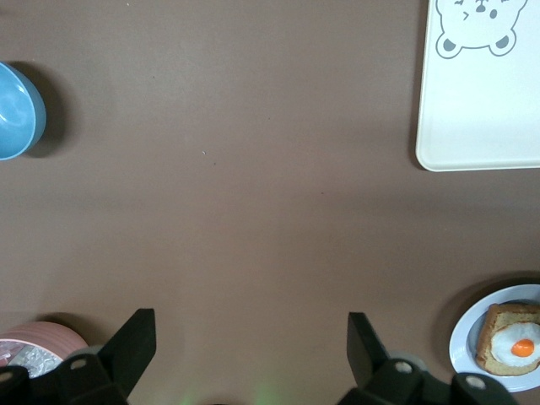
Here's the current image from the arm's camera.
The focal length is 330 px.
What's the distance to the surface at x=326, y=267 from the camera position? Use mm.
Close to 545 mm.

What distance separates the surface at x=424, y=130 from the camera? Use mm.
About 471 mm from the camera.

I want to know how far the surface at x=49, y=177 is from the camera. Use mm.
I'd say 506 mm.

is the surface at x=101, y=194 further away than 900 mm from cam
no

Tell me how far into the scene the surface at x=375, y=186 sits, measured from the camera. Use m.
Depth: 0.501 m.

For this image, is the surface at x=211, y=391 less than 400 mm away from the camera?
no

